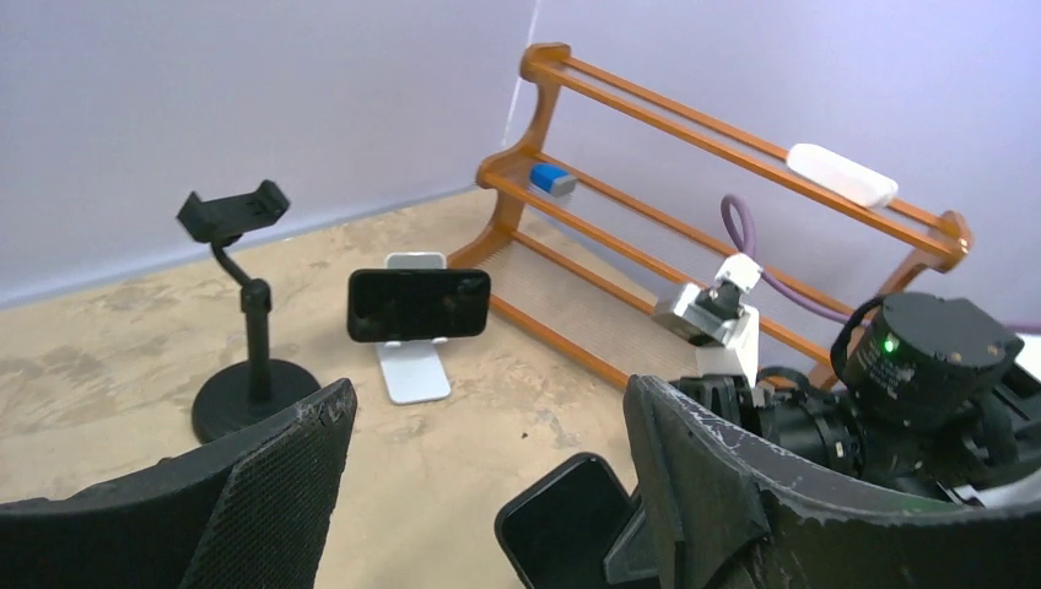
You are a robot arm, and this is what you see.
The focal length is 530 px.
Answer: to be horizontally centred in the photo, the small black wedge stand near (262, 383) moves right.
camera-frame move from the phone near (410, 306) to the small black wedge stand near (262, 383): 12 centimeters left, 7 centimeters down and 7 centimeters back
